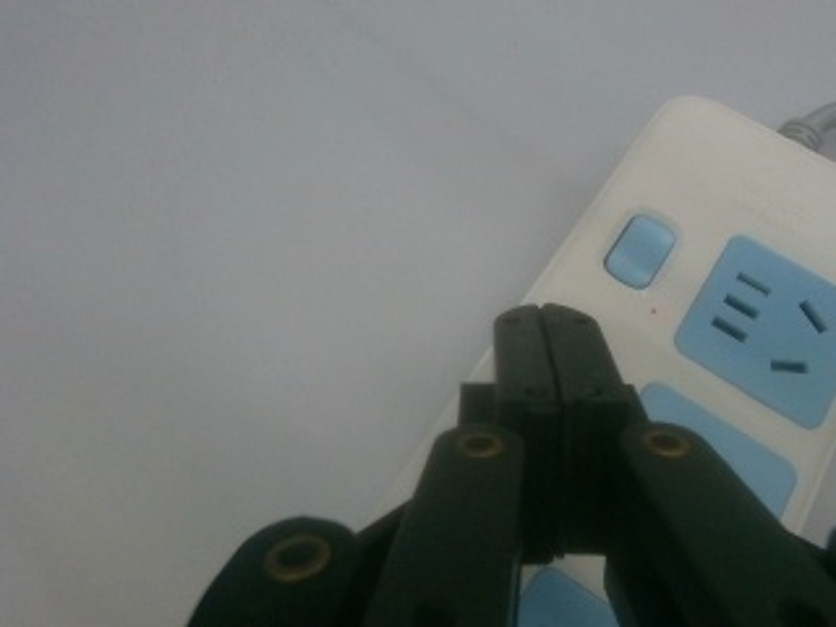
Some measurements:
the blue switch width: 0.4in
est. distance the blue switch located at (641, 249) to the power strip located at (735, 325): 1.0in
